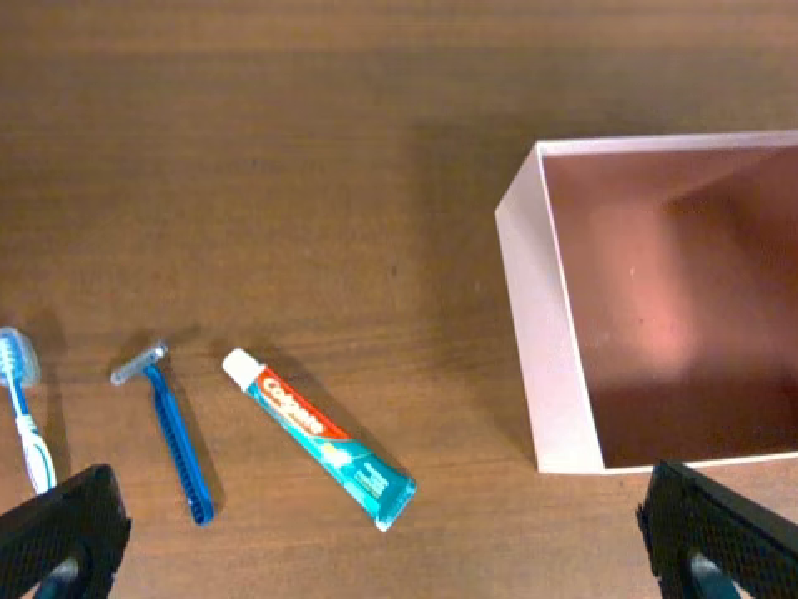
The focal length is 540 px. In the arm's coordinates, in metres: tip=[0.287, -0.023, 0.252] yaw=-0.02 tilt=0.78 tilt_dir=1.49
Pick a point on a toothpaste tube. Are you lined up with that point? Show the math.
Toothpaste tube: at (381, 490)
Spot straight below the gripper: (361, 484)
Gap right in the image ~ 0.012 m
Gap up in the image ~ -0.003 m
Image right, in the arm's axes = (cos(yaw), sin(yaw)) = (cos(-0.02), sin(-0.02)) = (1.000, -0.020)
Image up, in the arm's axes = (-sin(yaw), cos(yaw)) = (0.020, 1.000)
Move = gap right * image right + gap up * image up = 0.012 * (1.000, -0.020) + (-0.003) * (0.020, 1.000) = (0.012, -0.003) m
Target = tip + move = (0.287, -0.023) + (0.012, -0.003) = (0.299, -0.026) m
Distance to move = sqrt(0.012**2 + (-0.003)**2) = 0.012 m
Lined up (within 0.02 m)? 0.012 < 0.02, so yes
